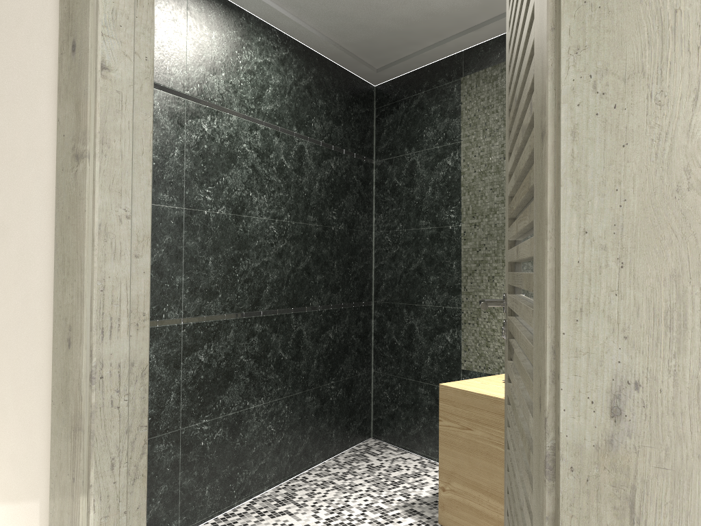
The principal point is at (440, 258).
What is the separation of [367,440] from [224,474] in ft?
5.12

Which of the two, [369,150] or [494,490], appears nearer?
[494,490]

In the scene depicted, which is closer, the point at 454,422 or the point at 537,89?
the point at 537,89

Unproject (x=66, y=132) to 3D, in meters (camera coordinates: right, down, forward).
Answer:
(-0.90, -0.30, 1.44)

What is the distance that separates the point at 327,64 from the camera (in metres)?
4.17

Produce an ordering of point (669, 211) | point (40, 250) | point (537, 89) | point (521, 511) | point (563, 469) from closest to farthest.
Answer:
point (669, 211) → point (563, 469) → point (537, 89) → point (521, 511) → point (40, 250)

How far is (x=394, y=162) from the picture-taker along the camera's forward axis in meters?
4.57

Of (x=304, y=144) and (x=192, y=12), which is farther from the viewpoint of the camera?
(x=304, y=144)

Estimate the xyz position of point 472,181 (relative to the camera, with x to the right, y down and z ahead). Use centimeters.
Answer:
(21, -50, 390)

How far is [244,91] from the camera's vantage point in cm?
339

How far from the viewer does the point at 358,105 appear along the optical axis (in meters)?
4.56

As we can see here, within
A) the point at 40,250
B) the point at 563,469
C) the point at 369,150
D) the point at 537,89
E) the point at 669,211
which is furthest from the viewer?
the point at 369,150

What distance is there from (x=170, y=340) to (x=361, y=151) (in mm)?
2201

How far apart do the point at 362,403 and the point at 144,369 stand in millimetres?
3216

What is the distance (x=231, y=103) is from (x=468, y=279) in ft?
5.83

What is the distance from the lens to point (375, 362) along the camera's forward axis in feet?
15.5

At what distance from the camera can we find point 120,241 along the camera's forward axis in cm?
143

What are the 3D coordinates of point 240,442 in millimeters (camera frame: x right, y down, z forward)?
(-1123, 1031, 3361)

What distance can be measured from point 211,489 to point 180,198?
60.4 inches

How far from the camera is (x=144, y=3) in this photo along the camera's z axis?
59.3 inches

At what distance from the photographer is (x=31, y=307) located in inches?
61.2

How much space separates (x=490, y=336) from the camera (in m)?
3.76

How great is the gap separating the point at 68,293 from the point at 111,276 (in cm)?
12
